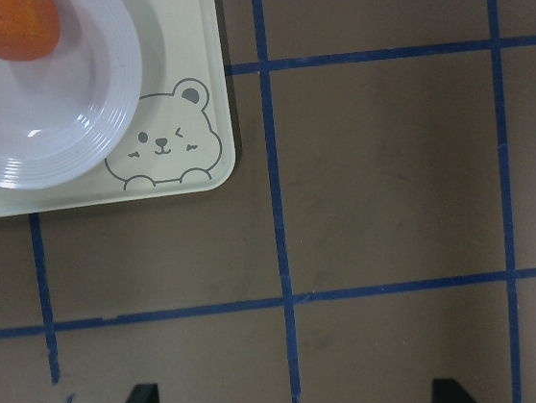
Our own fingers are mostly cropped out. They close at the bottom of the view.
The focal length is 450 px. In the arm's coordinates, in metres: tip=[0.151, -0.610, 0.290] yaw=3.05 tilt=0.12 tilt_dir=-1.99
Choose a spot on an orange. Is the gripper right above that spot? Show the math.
Orange: at (19, 30)
Where the gripper would land: (261, 285)
Offset right in the picture ≈ -0.197 m
Offset up in the picture ≈ 0.227 m
Picture right, in the arm's axes = (cos(yaw), sin(yaw)) = (cos(3.05), sin(3.05)) = (-0.996, 0.091)
Picture up, in the arm's axes = (-sin(yaw), cos(yaw)) = (-0.091, -0.996)
Move = offset right * picture right + offset up * picture up = -0.197 * (-0.996, 0.091) + 0.227 * (-0.091, -0.996) = (0.176, -0.244) m
Goal = tip + move = (0.151, -0.610) + (0.176, -0.244) = (0.327, -0.854) m
Distance to move = sqrt(0.176^2 + (-0.244)^2) = 0.301 m
Lined up (within 0.02 m)? 0.301 >= 0.02, so no
